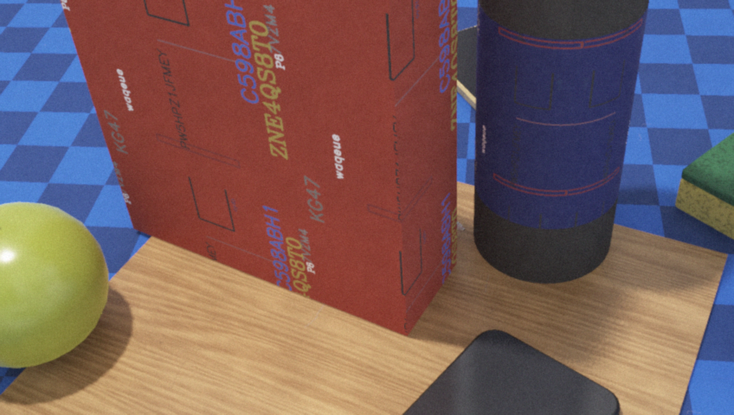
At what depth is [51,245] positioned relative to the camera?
430mm

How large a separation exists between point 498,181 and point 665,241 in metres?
0.115

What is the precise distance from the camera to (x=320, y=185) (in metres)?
0.424

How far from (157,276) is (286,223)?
97 mm

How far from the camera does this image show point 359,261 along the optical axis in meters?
0.445

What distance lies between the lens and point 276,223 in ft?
1.512

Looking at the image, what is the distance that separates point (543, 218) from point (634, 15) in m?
0.112

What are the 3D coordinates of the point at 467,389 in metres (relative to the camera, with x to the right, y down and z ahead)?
(0.047, 0.085, 0.428)

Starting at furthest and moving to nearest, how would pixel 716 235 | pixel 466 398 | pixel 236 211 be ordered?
pixel 716 235 → pixel 236 211 → pixel 466 398

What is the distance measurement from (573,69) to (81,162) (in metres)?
0.341

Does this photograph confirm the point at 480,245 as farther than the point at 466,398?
Yes

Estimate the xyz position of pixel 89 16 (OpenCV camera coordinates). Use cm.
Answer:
(-13.2, -9.1, 43.4)

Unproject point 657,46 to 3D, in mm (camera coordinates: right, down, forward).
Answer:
(208, -116, 654)

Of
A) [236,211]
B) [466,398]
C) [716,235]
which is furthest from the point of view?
[716,235]

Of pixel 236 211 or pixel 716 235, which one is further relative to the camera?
pixel 716 235

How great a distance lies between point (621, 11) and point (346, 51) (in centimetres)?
11.8

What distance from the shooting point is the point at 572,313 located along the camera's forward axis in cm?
46.9

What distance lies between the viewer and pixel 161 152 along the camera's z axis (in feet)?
1.556

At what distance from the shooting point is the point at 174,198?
495 mm

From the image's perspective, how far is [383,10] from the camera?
0.341 meters

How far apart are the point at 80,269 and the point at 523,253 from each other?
0.728ft

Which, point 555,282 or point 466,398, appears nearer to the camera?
point 466,398

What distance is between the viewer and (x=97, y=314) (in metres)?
0.453
